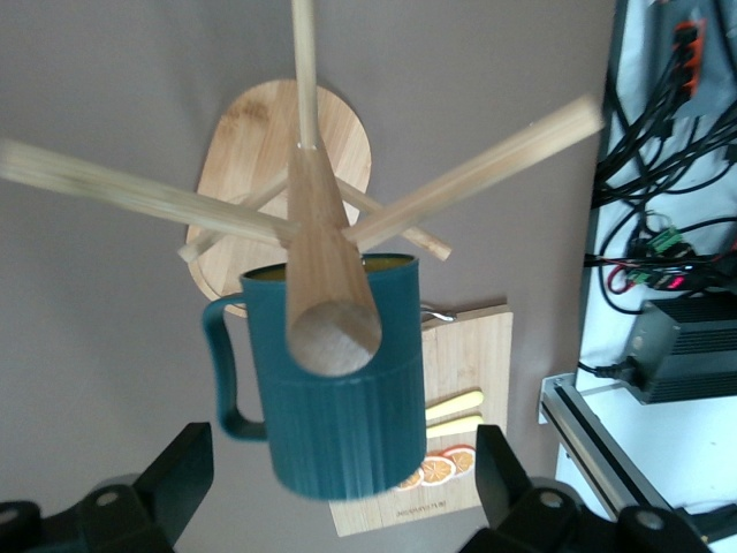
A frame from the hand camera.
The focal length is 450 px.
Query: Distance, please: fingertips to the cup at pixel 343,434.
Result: About 6 mm from the cup at pixel 343,434.
